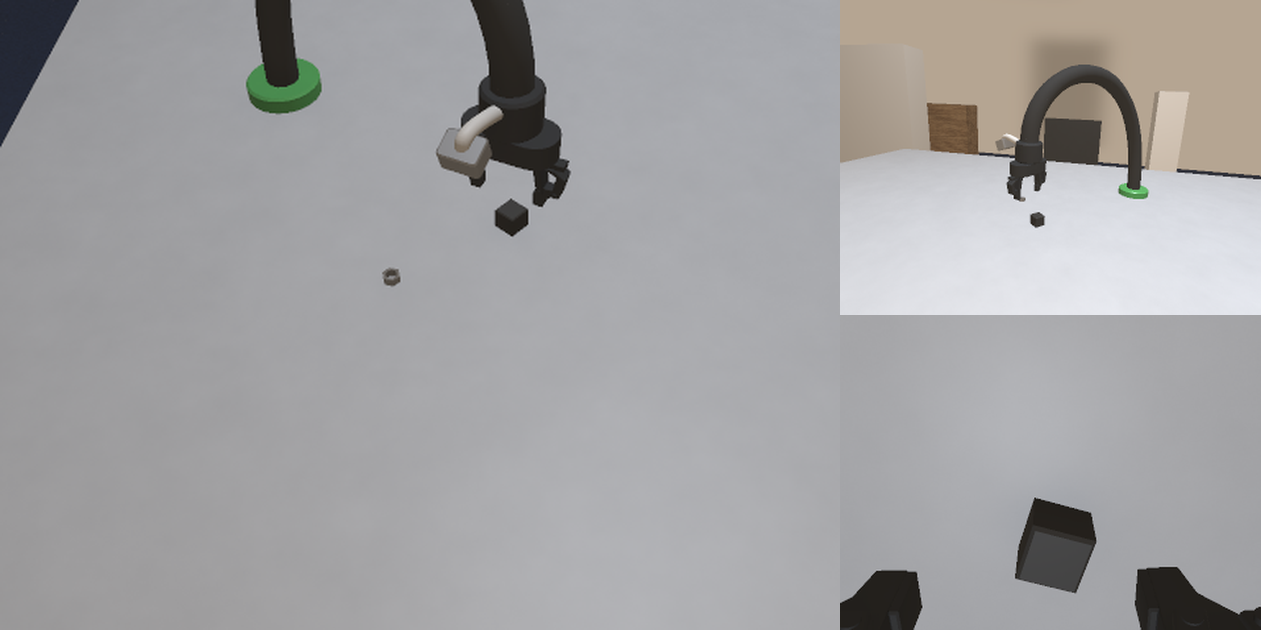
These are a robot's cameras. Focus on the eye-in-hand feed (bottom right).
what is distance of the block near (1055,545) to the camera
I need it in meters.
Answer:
~0.159m
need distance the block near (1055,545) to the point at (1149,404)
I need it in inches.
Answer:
~2.5in
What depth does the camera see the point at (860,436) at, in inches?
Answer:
~6.6in
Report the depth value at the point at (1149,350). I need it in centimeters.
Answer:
~15.5cm
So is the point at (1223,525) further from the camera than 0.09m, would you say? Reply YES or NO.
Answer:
YES
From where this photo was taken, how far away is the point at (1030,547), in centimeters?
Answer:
~15.9cm
